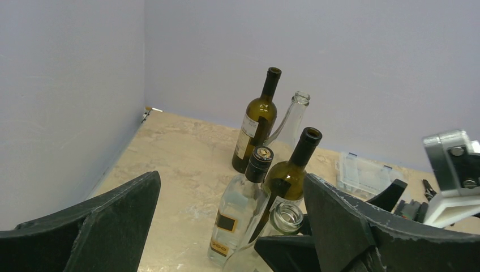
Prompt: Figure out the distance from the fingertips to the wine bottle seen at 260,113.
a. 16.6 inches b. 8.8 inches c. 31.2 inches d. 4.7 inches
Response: a

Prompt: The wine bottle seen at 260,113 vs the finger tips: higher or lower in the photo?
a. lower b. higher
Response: b

